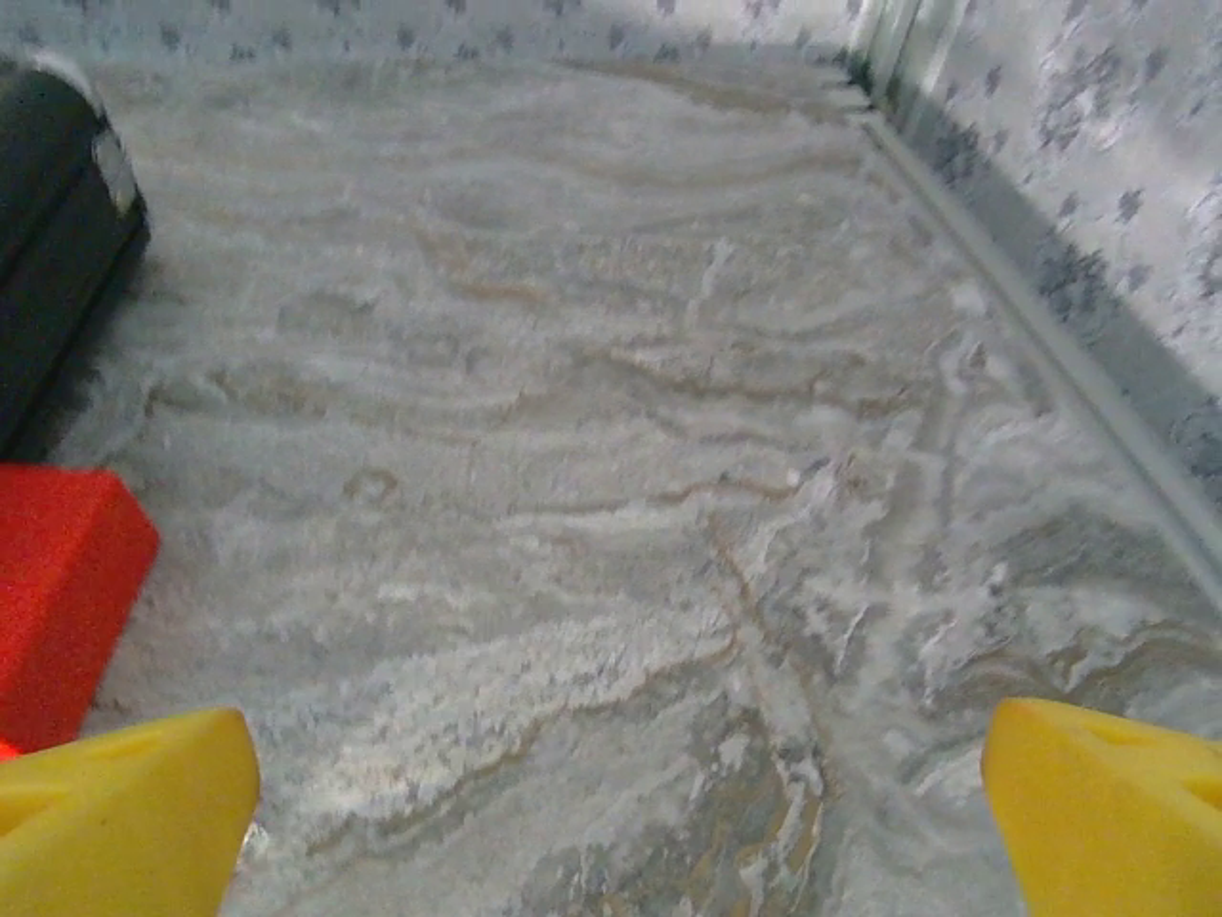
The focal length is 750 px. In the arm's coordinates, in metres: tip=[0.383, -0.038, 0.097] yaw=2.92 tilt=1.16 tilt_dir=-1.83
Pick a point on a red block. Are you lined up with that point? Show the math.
Red block: at (58, 583)
Spot straight below the gripper: (591, 884)
Gap right in the picture ≈ -0.114 m
Gap up in the picture ≈ 0.048 m
Picture right, in the arm's axes = (cos(yaw), sin(yaw)) = (cos(2.92), sin(2.92)) = (-0.976, 0.220)
Picture up, in the arm's axes = (-sin(yaw), cos(yaw)) = (-0.220, -0.976)
Move = gap right * picture right + gap up * picture up = -0.114 * (-0.976, 0.220) + 0.048 * (-0.220, -0.976) = (0.101, -0.072) m
Goal = tip + move = (0.383, -0.038) + (0.101, -0.072) = (0.484, -0.110) m
Distance to move = sqrt(0.101^2 + (-0.072)^2) = 0.124 m
Lined up (within 0.02 m)? 0.124 >= 0.02, so no
